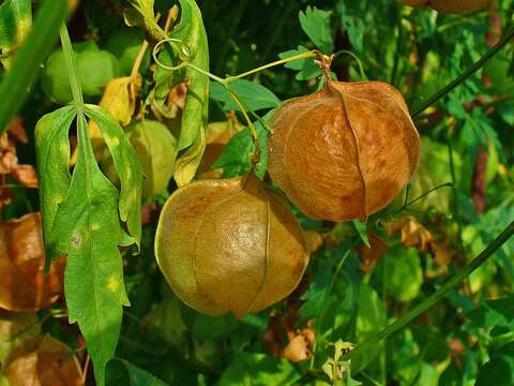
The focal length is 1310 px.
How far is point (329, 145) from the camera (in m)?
0.254
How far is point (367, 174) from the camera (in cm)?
25.4
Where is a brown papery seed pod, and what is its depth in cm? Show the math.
Pixel: (229, 246)
Opposite edges: (159, 223), (304, 269)
Span in pixels = √((304 − 159)² + (269 − 223)²) = 152 px
True span ≈ 3.0 cm
Distance from the camera = focal length × true span ÷ span in pixels = 1310 × 3.0 ÷ 152 = 25.9 cm
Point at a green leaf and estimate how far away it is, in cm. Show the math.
Pixel: (53, 164)
Opposite edges: (47, 265), (59, 108)
Span in pixels = √((59 − 47)² + (265 − 108)²) = 157 px
True span ≈ 3.0 cm
Distance from the camera = focal length × true span ÷ span in pixels = 1310 × 3.0 ÷ 157 = 25.0 cm
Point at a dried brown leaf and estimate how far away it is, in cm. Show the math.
Pixel: (411, 233)
Opposite edges: (390, 223), (431, 242)
Span in pixels = √((431 − 390)² + (242 − 223)²) = 45 px
True span ≈ 1.2 cm
Distance from the camera = focal length × true span ÷ span in pixels = 1310 × 1.2 ÷ 45 = 34.9 cm
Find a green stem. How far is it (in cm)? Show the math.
Pixel: (273, 64)
Opposite edges: (224, 80), (318, 52)
Span in pixels = √((318 − 224)² + (80 − 52)²) = 98 px
True span ≈ 2.0 cm
Distance from the camera = focal length × true span ÷ span in pixels = 1310 × 2.0 ÷ 98 = 26.7 cm
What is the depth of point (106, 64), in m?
0.319
